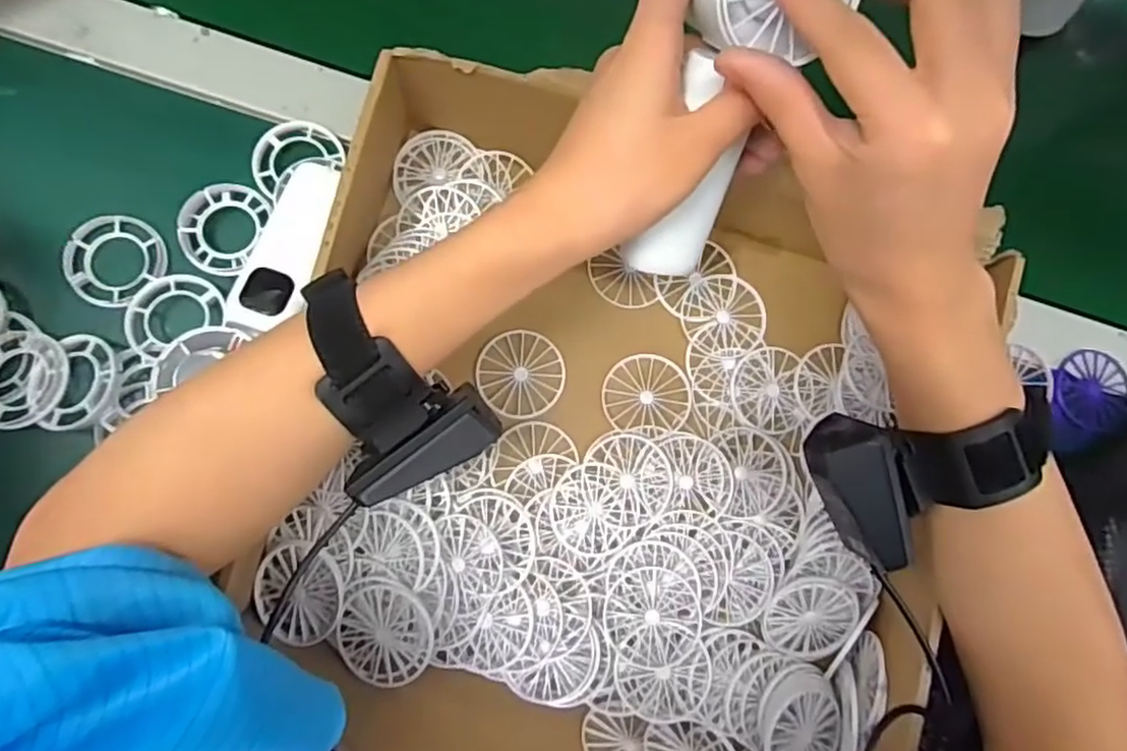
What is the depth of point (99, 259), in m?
0.378
